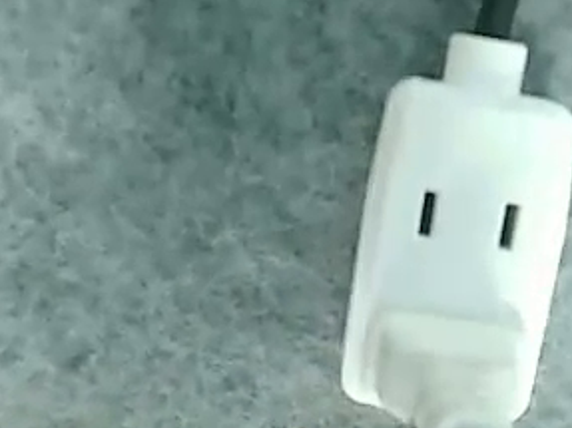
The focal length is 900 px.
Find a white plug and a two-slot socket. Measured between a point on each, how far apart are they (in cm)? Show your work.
White plug: pixel (449, 375), depth ≈ 11.5 cm
Two-slot socket: pixel (459, 227), depth ≈ 12.8 cm
Gap across the image ≈ 2.0 cm
Depth gap = 12.8 − 11.5 = 1.3 cm
Total distance = √(gap across the image² + depth gap²) = √(2.0² + 1.3²) = 2.4 cm
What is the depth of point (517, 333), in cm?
13.0
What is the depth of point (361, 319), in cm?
13.3
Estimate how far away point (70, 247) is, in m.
0.15
